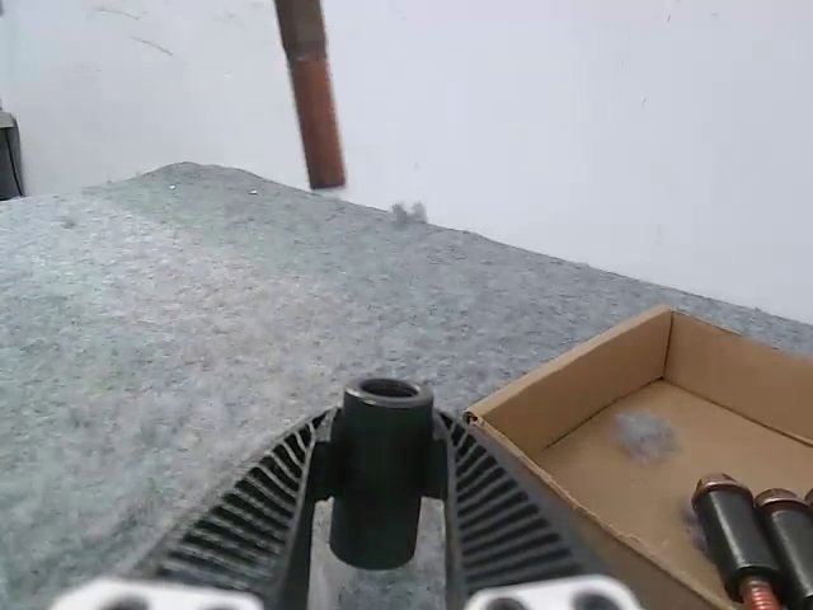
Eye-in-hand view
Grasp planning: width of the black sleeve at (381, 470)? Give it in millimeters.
20 mm

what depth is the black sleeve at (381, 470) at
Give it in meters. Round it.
0.12 m

